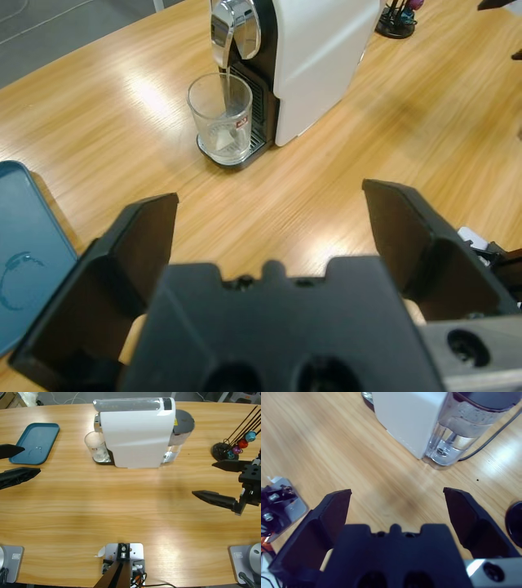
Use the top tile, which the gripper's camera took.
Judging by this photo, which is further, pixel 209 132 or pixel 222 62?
pixel 209 132

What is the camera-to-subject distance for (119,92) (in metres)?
0.400

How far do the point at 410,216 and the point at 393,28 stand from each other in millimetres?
620

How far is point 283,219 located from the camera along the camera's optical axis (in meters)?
0.332

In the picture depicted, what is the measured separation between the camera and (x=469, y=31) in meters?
0.555

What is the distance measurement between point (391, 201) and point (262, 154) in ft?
0.966

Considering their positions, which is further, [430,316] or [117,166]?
[117,166]

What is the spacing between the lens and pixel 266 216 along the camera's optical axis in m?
0.333

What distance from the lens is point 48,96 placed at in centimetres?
38.7

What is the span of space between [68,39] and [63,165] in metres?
1.854

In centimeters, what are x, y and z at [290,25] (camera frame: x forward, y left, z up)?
(21.1, -2.0, 16.3)

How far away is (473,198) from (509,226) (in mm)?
62

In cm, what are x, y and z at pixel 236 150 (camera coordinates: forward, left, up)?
(31.4, 4.0, 7.9)

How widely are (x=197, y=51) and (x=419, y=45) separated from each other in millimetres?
466

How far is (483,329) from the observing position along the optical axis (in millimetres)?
47

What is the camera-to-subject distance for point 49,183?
1.077 feet

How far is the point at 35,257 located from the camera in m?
0.287

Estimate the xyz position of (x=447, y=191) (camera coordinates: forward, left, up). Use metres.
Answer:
(0.369, -0.277, 0.031)

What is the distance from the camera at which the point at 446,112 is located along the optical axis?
437 millimetres

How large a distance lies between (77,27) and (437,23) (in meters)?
2.102

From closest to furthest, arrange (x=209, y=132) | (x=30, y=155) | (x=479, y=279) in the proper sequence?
(x=479, y=279) < (x=209, y=132) < (x=30, y=155)

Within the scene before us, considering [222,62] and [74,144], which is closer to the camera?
[222,62]

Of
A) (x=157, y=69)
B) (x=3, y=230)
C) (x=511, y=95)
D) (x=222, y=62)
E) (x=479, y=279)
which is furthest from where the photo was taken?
(x=511, y=95)
